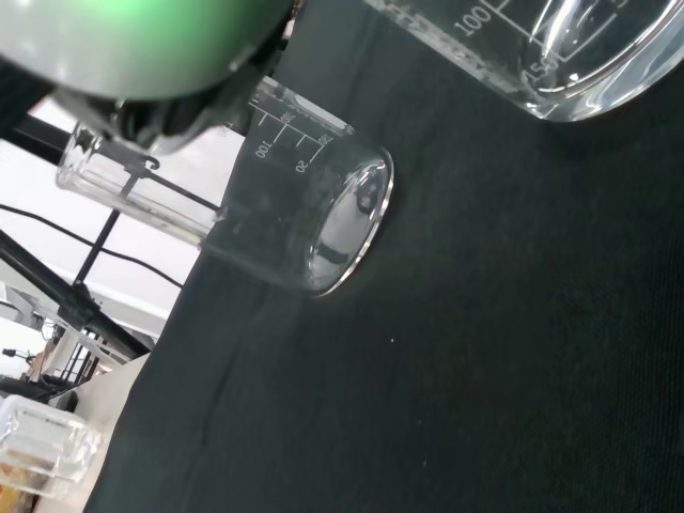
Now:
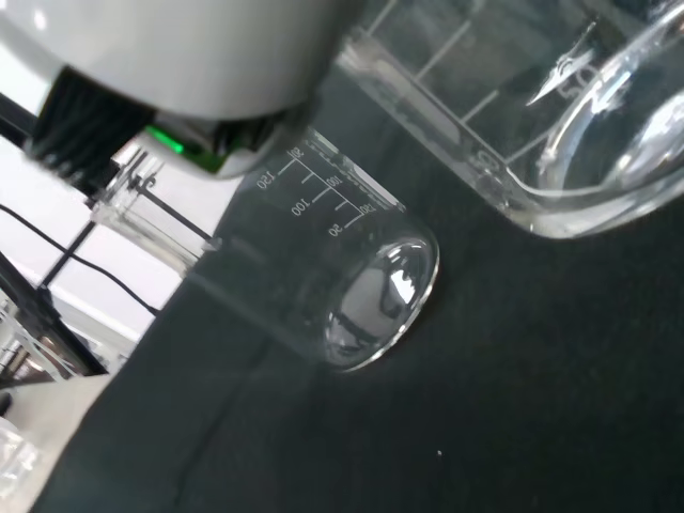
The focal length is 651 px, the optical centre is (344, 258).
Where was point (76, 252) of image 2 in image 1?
[104, 245]
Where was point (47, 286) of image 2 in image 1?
[82, 281]
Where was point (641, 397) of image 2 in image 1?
[541, 246]
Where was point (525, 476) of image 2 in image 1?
[455, 340]
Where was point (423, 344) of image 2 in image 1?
[382, 253]
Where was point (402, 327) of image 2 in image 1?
[366, 241]
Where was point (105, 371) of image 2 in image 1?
[147, 351]
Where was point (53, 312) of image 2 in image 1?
[93, 305]
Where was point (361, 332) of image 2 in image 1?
[335, 255]
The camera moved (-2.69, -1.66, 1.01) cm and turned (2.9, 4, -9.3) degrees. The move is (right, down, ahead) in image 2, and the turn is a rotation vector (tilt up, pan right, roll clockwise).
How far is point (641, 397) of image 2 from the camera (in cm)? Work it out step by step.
Same point in image 1: (541, 246)
Lens distortion: small
With the camera's turn undone = (541, 246) rotated by (-2.9, -4, 9.3) degrees = (490, 307)
Parallax in x = 490 - 641 = -151 px
Pixels from centre = 490 - 344 = 146 px
Depth = (focal length · move right - pixels from centre · move ahead) / parallax = (651 · (-2.69) - 146 · 1.01) / (-151) = (-1751.19 - 147.46) / (-151) = -1898.65 / (-151) = 12.6 cm
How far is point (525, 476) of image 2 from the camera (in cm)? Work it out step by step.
Same point in image 1: (455, 340)
Lens distortion: small
With the camera's turn undone = (455, 340) rotated by (-2.9, -4, 9.3) degrees = (392, 386)
Parallax in x = 392 - 525 = -133 px
Pixels from centre = 392 - 344 = 48 px
Depth = (focal length · move right - pixels from centre · move ahead) / parallax = (651 · (-2.69) - 48 · 1.01) / (-133) = (-1751.19 - 48.48) / (-133) = -1799.67 / (-133) = 13.5 cm
